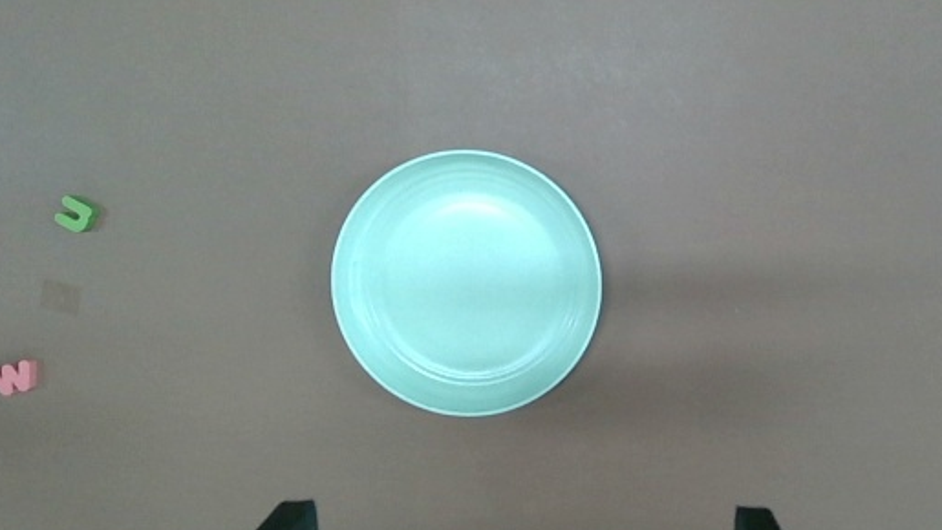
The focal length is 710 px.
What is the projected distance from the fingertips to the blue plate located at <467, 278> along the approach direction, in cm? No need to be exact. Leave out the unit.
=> 38
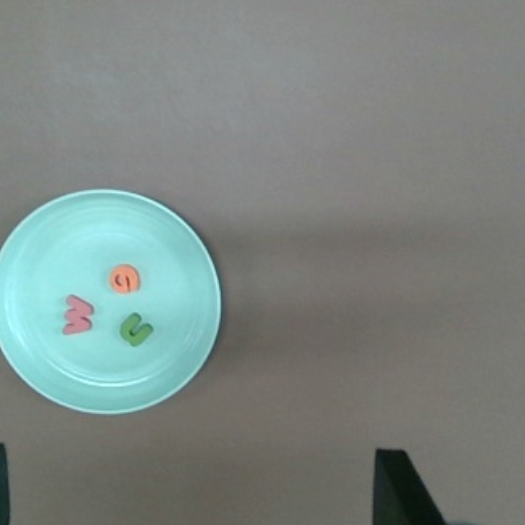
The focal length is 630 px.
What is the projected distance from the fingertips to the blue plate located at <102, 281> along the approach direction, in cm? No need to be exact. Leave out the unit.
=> 39
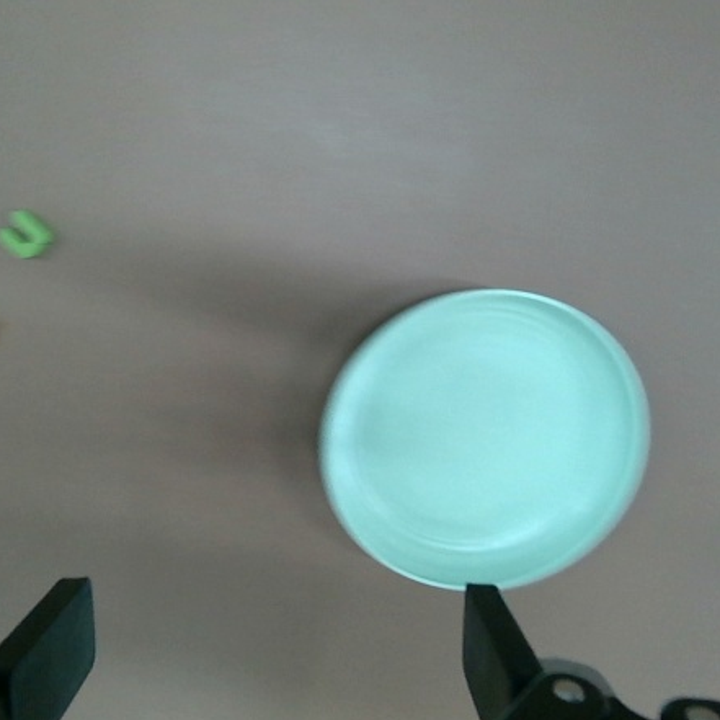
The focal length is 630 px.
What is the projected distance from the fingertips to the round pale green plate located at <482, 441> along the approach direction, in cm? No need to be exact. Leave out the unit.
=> 24
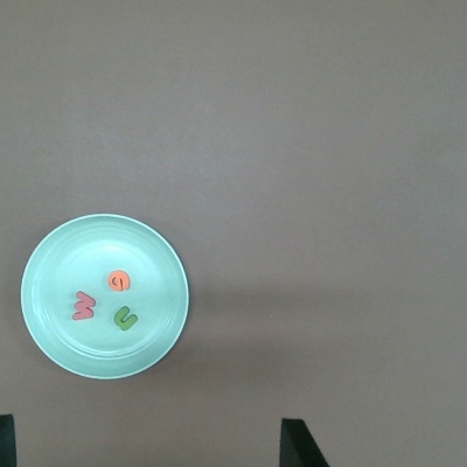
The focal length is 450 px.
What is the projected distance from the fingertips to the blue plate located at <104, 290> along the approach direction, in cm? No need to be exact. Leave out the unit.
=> 39
